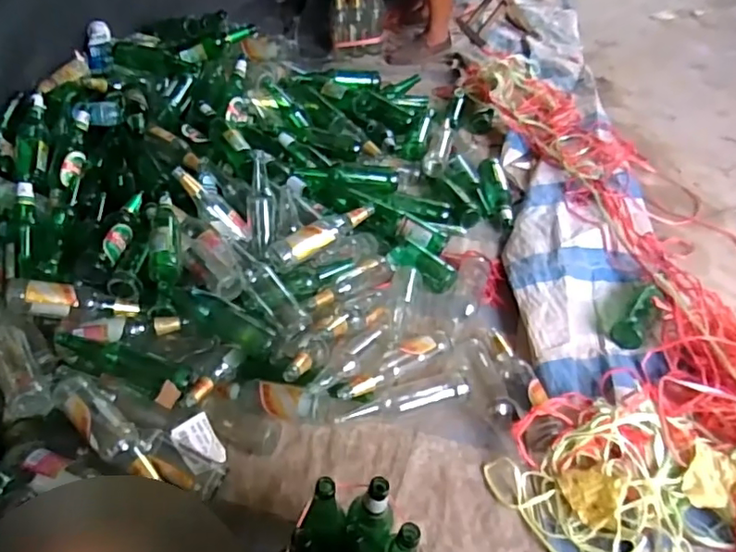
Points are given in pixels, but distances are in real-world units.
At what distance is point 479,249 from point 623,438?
0.584 metres

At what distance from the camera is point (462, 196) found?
1.455 metres

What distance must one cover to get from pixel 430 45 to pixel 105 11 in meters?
1.152

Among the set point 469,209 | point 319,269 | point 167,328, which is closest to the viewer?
point 167,328

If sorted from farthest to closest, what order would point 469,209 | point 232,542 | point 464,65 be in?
point 464,65
point 469,209
point 232,542

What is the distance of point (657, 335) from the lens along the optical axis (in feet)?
3.959

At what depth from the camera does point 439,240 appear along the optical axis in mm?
1392

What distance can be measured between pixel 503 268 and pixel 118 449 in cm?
91.0

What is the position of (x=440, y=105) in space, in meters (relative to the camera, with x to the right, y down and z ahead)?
(0.240, -0.576, 1.874)

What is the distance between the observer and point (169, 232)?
1143mm

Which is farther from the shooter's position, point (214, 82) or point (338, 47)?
point (338, 47)

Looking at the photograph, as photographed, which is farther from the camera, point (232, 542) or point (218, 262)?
point (218, 262)

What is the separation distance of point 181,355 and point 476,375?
1.948ft

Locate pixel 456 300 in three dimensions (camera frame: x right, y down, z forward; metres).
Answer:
(0.201, 0.056, 1.276)

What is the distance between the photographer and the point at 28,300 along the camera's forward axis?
3.254 ft

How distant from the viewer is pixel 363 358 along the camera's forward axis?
3.630 ft

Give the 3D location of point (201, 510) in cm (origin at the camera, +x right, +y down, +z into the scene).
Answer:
(-29.0, 40.7, 93.1)

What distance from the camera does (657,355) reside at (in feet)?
3.869

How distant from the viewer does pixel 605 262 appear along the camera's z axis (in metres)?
1.337

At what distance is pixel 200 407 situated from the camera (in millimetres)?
1045

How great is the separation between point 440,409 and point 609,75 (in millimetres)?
1583

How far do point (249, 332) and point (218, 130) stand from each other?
0.537 m

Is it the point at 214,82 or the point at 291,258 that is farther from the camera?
the point at 214,82
